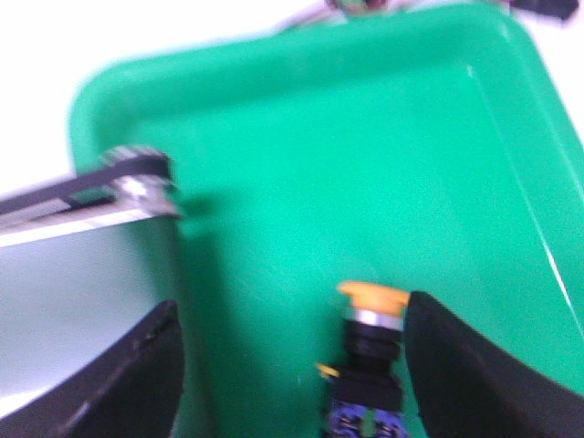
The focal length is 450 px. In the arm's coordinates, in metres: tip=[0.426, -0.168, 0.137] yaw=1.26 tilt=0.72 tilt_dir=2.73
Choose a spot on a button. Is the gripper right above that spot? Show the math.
Button: pixel (370, 347)
Spot straight below the gripper: (278, 355)
Error right in the picture ≈ 0.040 m
Error up in the picture ≈ 0.001 m
Picture right, in the arm's axes = (cos(yaw), sin(yaw)) = (cos(1.26), sin(1.26)) = (0.306, 0.952)
Picture up, in the arm's axes = (-sin(yaw), cos(yaw)) = (-0.952, 0.306)
Move = error right · picture right + error up · picture up = 0.040 · (0.306, 0.952) + 0.001 · (-0.952, 0.306) = (0.011, 0.038) m
Target = tip + move = (0.426, -0.168) + (0.011, 0.038) = (0.437, -0.130) m
Distance to move = √(0.011² + 0.038²) = 0.040 m
Lined up (within 0.02 m)? 0.040 ≥ 0.02, so no
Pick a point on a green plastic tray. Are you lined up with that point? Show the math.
Green plastic tray: pixel (365, 137)
Spot straight below the gripper: (278, 355)
Error right in the picture ≈ 0.053 m
Error up in the picture ≈ 0.122 m
Picture right, in the arm's axes = (cos(yaw), sin(yaw)) = (cos(1.26), sin(1.26)) = (0.306, 0.952)
Picture up, in the arm's axes = (-sin(yaw), cos(yaw)) = (-0.952, 0.306)
Move = error right · picture right + error up · picture up = 0.053 · (0.306, 0.952) + 0.122 · (-0.952, 0.306) = (-0.100, 0.088) m
Target = tip + move = (0.426, -0.168) + (-0.100, 0.088) = (0.326, -0.080) m
Distance to move = √((-0.100)² + 0.088²) = 0.133 m
Lined up (within 0.02 m)? 0.133 ≥ 0.02, so no
